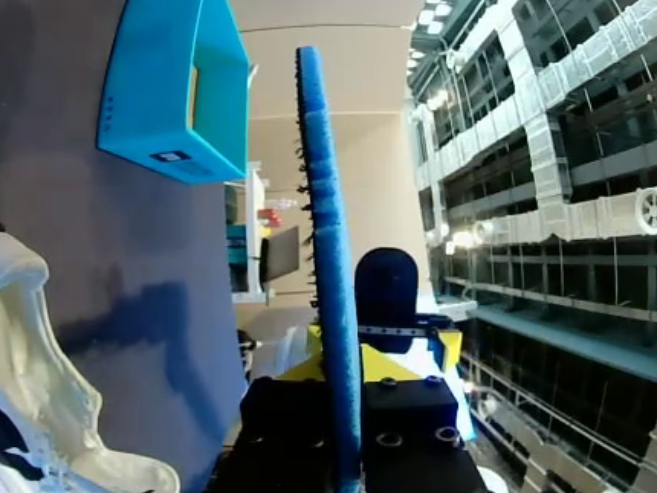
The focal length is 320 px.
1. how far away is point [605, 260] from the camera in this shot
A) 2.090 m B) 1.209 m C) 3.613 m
C) 3.613 m
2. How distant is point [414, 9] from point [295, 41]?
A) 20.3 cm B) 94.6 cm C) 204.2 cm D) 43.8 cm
B) 94.6 cm
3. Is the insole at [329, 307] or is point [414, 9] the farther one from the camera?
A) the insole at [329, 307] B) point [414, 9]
B) point [414, 9]
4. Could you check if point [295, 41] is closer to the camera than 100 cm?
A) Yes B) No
B) No
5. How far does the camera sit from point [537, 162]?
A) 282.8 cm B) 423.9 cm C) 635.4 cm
B) 423.9 cm
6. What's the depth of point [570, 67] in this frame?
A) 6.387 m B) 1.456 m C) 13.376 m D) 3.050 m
D) 3.050 m
